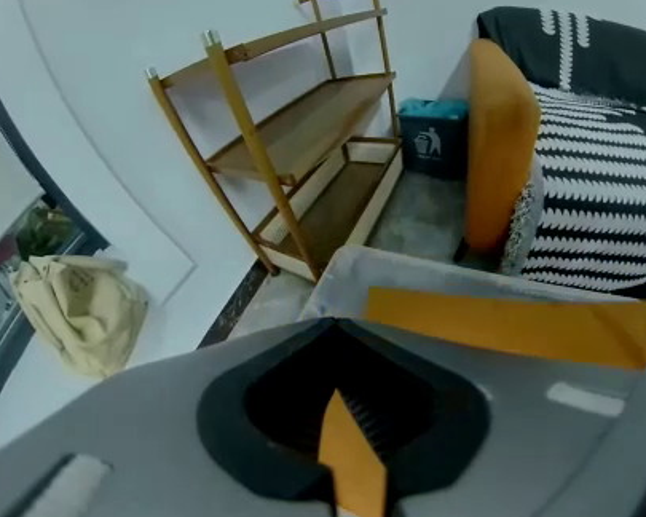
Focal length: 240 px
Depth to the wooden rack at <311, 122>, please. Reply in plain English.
It's 56.8 centimetres away.
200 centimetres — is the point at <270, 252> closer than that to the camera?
Yep
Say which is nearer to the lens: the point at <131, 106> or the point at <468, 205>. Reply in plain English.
It's the point at <131, 106>.
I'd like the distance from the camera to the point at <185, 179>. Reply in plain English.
The depth is 51.2 centimetres.
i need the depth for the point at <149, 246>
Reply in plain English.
Depth: 47.6 centimetres.
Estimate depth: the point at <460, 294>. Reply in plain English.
The point at <460, 294> sits about 42.3 centimetres away.
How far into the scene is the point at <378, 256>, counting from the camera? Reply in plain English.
46.0 centimetres from the camera.
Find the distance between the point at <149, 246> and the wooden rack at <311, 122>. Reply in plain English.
Around 49.8 centimetres, point to point.
